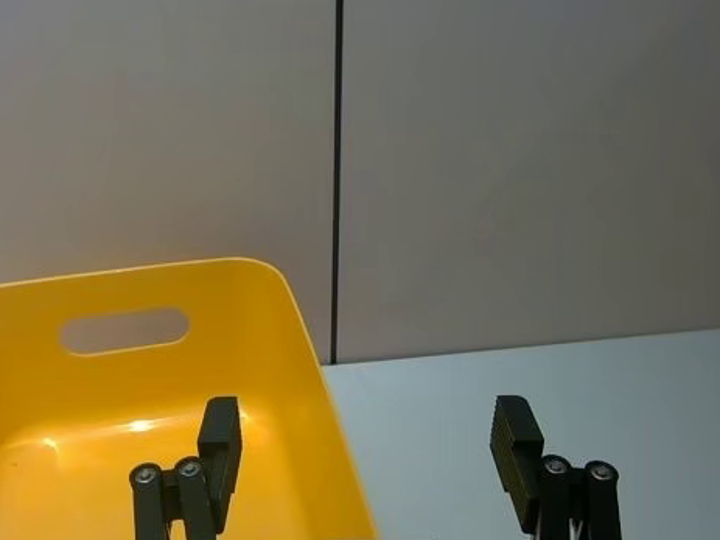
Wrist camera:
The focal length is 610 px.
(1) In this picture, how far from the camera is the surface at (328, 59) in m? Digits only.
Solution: 0.347
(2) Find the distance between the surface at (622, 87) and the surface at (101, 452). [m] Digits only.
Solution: 0.409
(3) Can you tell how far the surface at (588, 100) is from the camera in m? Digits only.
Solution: 0.391
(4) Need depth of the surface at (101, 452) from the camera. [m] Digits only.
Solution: 0.393
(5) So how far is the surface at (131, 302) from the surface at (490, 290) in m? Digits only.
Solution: 0.257
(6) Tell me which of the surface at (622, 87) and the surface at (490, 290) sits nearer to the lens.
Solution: surface at (622, 87)
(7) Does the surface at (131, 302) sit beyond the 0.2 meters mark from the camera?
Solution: Yes
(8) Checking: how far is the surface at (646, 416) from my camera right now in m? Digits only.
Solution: 0.440
